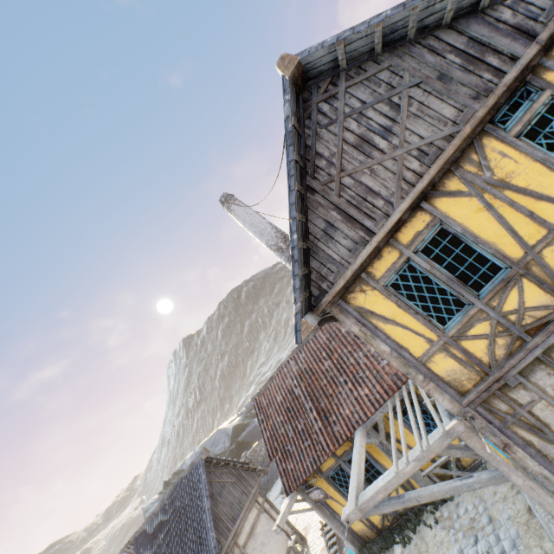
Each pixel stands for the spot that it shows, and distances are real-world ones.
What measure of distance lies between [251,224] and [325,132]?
6476mm

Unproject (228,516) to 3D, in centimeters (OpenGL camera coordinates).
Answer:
(-200, -995, -1152)

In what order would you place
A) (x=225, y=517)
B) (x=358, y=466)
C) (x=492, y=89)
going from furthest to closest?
(x=225, y=517) → (x=358, y=466) → (x=492, y=89)

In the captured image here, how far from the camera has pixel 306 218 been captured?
17.1 feet

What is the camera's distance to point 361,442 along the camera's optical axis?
7523 millimetres

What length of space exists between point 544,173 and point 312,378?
8.58 m

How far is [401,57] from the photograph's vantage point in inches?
177

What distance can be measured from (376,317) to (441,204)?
226 cm

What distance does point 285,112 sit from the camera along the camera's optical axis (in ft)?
14.9

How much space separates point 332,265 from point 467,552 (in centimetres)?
735

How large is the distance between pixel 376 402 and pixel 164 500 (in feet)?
39.7

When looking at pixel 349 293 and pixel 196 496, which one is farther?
pixel 196 496

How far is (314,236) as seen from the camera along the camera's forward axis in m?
5.23

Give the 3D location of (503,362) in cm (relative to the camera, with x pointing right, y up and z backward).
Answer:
(377, -142, -461)

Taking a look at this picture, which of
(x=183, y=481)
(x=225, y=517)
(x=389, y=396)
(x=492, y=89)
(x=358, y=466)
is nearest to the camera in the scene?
(x=492, y=89)

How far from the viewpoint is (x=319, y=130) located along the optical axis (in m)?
5.03

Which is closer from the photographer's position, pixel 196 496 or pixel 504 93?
pixel 504 93

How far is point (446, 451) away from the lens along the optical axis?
510 centimetres

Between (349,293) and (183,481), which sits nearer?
(349,293)

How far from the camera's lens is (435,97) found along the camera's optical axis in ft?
14.4

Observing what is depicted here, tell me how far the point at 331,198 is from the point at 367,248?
1111mm

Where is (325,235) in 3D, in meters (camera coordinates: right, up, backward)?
(0.91, 0.77, -5.16)

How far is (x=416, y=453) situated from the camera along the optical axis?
5289 mm
